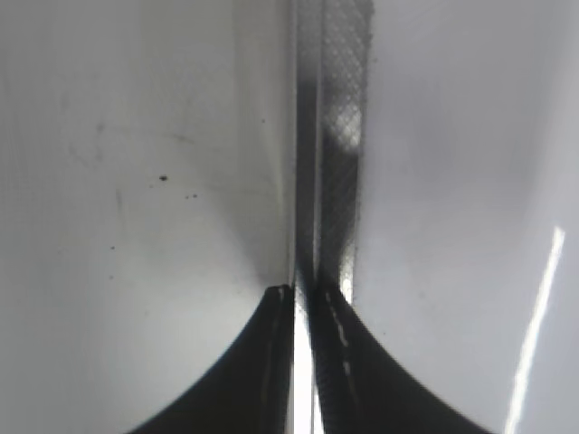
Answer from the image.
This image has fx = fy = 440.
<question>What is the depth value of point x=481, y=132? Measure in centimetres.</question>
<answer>Somewhere near 10.4 cm.</answer>
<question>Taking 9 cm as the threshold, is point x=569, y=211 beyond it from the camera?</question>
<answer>Yes</answer>
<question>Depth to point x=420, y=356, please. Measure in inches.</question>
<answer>5.1 in or so.</answer>
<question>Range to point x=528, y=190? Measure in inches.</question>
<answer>Maybe 4.5 in.</answer>
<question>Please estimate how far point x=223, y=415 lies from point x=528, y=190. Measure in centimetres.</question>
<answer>Around 9.3 cm.</answer>
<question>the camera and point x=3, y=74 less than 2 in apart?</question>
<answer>No</answer>
